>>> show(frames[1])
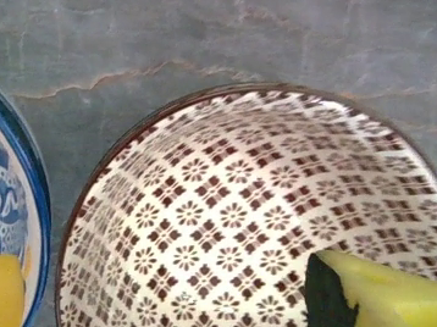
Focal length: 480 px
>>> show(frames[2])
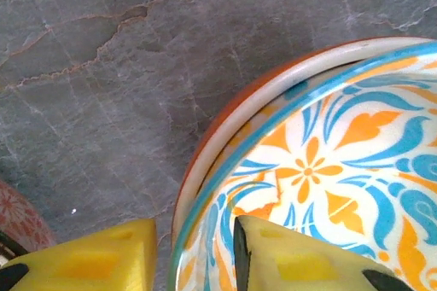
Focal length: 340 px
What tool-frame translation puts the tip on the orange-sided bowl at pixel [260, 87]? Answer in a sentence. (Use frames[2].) It needs 1.6 centimeters right, 4.2 centimeters up and 0.5 centimeters forward.
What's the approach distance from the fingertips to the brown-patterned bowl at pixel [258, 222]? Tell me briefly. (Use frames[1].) 7.7 centimeters in the pointing direction.
